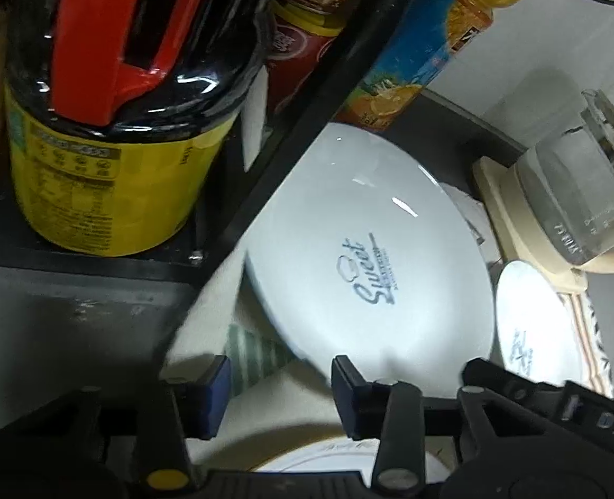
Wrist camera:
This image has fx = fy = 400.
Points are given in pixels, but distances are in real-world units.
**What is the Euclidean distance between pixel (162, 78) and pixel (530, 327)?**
Approximately 38.5 cm.

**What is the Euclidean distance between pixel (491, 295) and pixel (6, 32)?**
Approximately 33.4 cm.

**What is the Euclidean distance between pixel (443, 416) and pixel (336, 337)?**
Approximately 14.0 cm.

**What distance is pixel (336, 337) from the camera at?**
I'd estimate 22.9 cm.

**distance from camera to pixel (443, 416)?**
It's roughly 9.0 cm from the lens.

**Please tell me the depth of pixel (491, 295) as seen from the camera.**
Pixel (491, 295) sits about 27.7 cm away.

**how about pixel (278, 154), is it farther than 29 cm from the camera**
No.

